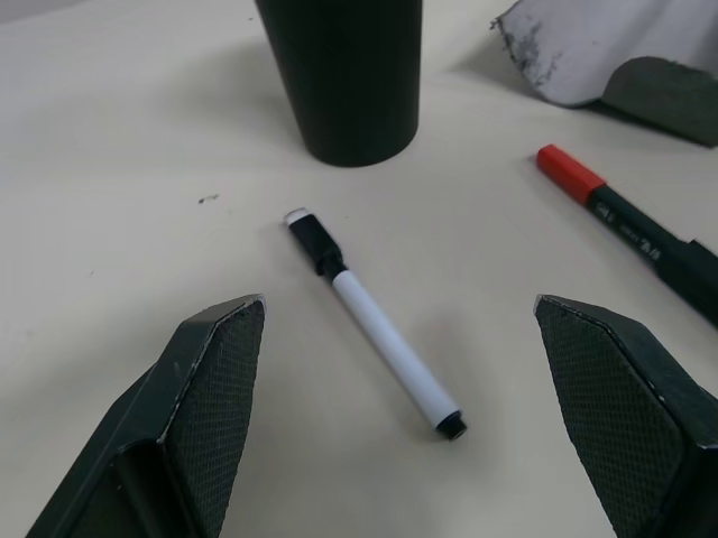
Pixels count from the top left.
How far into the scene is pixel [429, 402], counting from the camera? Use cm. 13.4 centimetres
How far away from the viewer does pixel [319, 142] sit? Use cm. 21.2 centimetres
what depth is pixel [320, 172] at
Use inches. 8.4 inches
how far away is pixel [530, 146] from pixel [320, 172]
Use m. 0.100 metres
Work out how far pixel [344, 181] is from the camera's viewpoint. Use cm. 20.8 centimetres
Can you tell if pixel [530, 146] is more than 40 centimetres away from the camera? no
